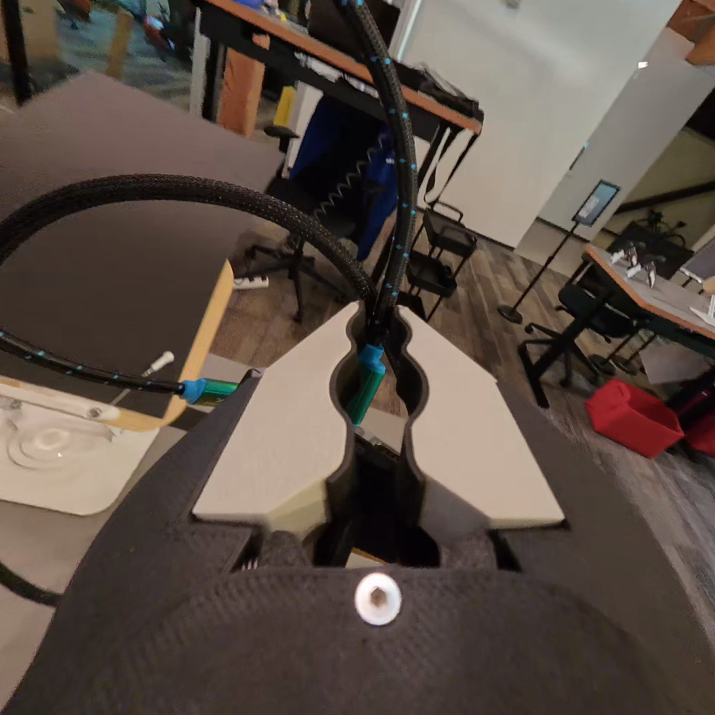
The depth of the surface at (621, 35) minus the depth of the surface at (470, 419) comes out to 3160 mm.
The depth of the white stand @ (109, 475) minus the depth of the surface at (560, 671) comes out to 495 mm.
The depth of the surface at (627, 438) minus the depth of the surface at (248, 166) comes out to 1727 mm.
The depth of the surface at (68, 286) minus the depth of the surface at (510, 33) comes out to -2899 mm.
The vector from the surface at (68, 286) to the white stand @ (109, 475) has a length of 266 mm.
